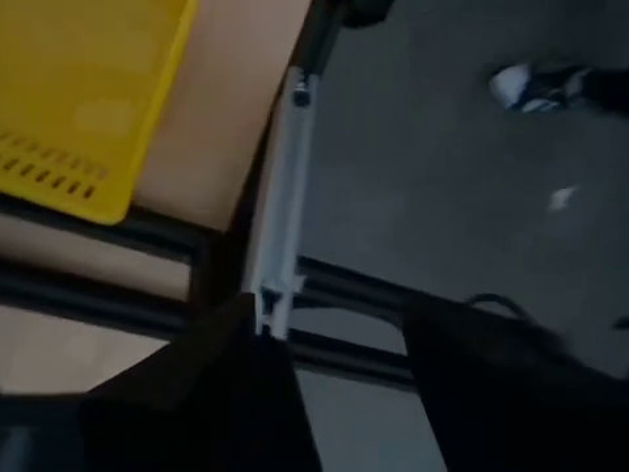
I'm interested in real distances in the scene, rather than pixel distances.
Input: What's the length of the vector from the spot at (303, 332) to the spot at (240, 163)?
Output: About 13.2 centimeters
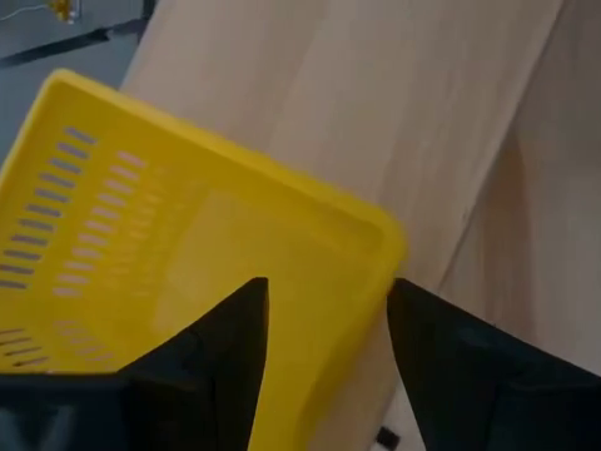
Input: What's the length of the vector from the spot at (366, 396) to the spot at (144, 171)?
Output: About 12.7 centimeters
